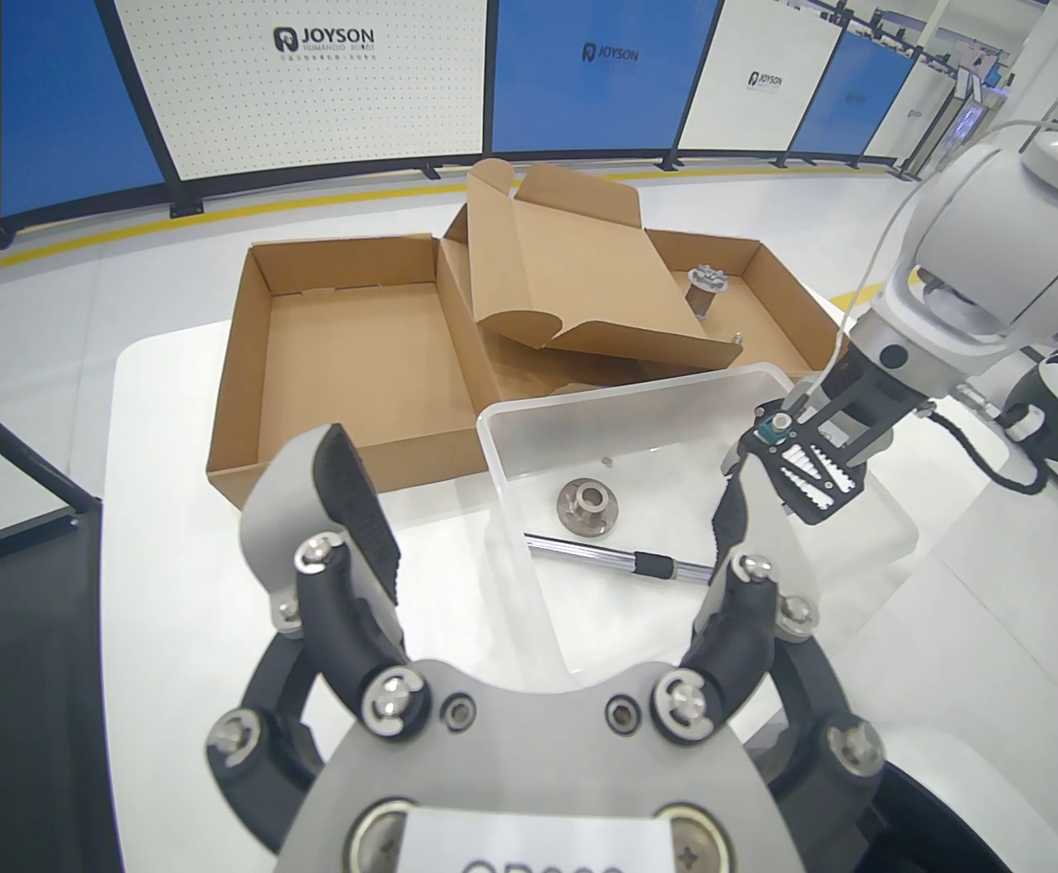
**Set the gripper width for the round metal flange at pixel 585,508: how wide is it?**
5.8 centimeters

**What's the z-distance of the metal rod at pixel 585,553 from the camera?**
33.7 centimeters

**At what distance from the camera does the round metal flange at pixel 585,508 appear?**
35.1 centimeters

